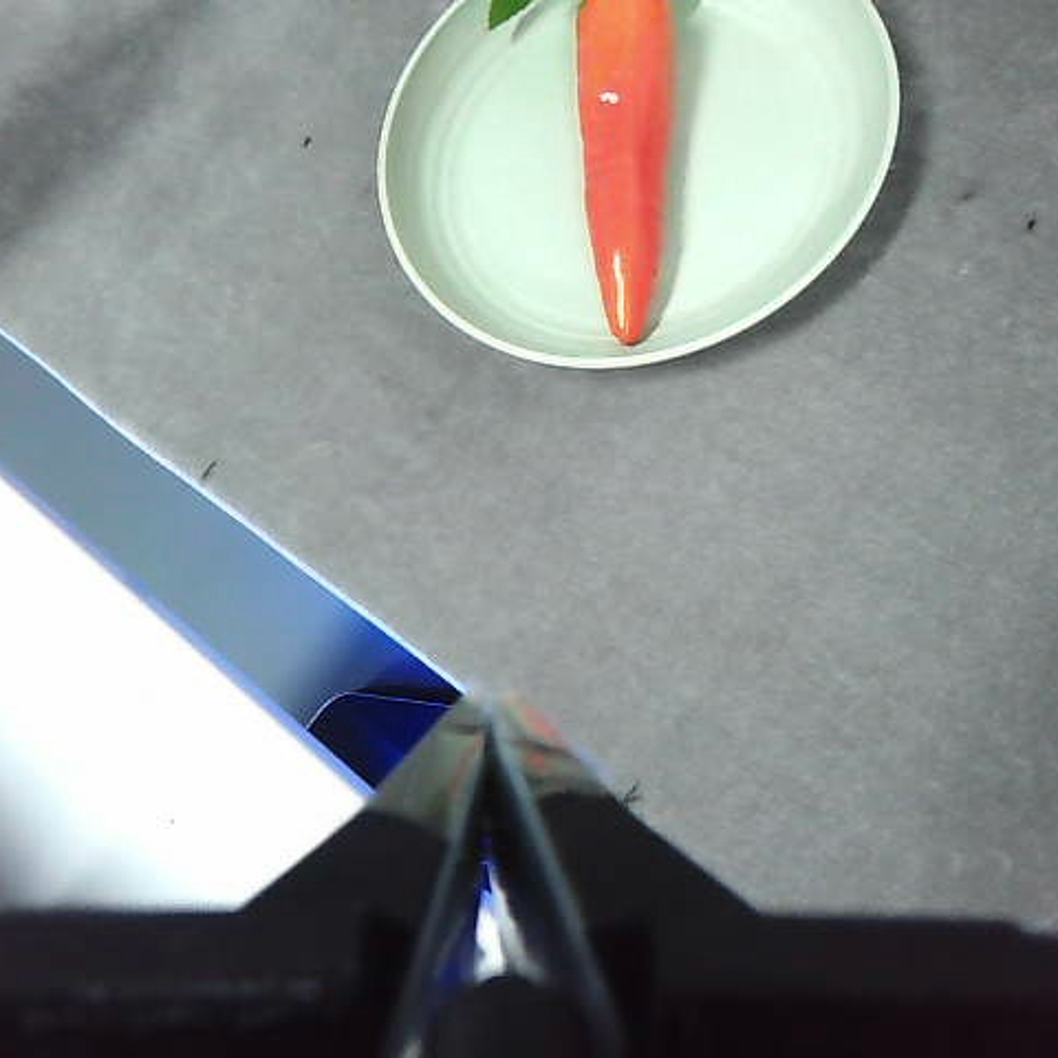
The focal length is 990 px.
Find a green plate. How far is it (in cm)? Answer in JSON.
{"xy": [739, 197], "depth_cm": 38.6}
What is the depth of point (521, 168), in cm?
41.8
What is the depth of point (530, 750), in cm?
11.1
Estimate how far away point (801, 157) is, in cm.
38.2
